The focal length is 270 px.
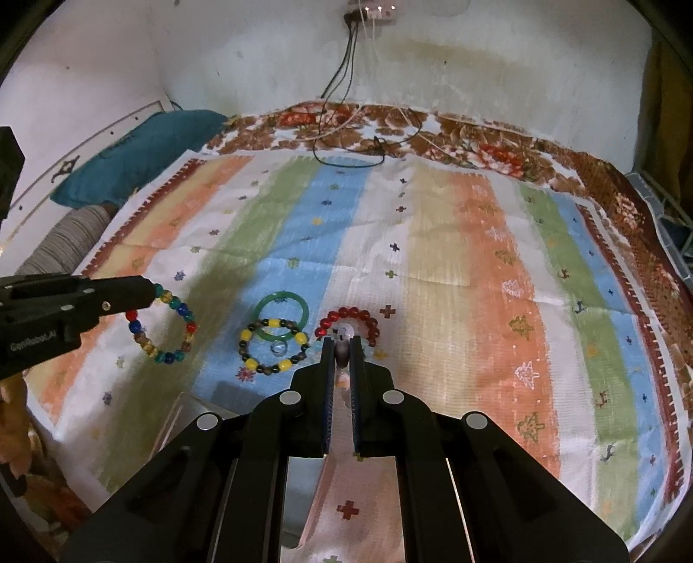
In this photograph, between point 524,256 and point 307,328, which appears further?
point 524,256

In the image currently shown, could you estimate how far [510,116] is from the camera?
2.194ft

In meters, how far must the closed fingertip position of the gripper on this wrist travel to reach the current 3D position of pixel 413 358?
0.17

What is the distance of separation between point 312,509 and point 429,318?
0.25 meters

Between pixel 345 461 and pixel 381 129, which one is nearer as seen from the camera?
pixel 345 461

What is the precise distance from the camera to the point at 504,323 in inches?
12.02

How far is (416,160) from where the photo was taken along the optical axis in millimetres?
619

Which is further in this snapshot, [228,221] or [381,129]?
[381,129]

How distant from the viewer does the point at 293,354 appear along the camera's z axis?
0.954 feet

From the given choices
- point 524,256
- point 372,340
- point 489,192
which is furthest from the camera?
point 489,192

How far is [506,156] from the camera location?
2.052ft

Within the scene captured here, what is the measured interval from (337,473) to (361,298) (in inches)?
8.33

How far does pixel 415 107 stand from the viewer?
74.4 cm

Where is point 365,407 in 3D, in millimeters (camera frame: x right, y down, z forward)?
(6, 39, 77)

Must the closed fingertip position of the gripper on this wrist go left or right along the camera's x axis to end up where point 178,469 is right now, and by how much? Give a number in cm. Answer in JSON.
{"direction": "left", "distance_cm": 4.4}

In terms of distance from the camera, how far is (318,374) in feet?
0.30

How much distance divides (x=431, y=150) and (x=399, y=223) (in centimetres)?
37.9

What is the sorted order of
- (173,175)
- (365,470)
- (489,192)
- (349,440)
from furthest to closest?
(173,175) → (489,192) → (349,440) → (365,470)

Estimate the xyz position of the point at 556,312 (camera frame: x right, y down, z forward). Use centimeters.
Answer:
(32.2, 4.5, 31.2)

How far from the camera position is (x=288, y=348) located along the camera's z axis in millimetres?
296

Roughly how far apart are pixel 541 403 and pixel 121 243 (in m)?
0.82

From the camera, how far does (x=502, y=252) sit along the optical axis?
1.303 feet

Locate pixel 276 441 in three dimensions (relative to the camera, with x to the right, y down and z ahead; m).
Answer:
(-0.018, 0.042, 0.060)

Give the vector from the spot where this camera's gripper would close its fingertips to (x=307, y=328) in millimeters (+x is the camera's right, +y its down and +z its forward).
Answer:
(-47, 17, 185)

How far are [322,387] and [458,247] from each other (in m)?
0.38

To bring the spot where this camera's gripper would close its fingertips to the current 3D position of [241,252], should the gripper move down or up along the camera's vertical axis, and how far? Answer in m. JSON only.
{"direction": "up", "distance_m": 0.087}

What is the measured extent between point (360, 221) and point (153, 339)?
1.250 ft
